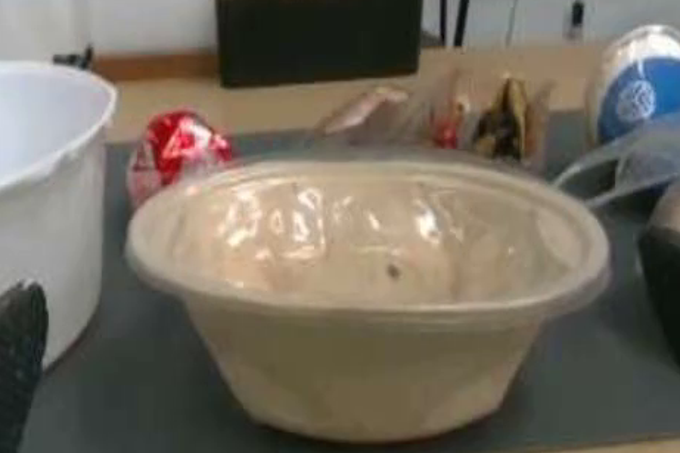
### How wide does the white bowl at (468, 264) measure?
Roughly 15.8 centimeters.

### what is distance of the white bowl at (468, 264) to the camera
Roughly 35.8 centimeters.

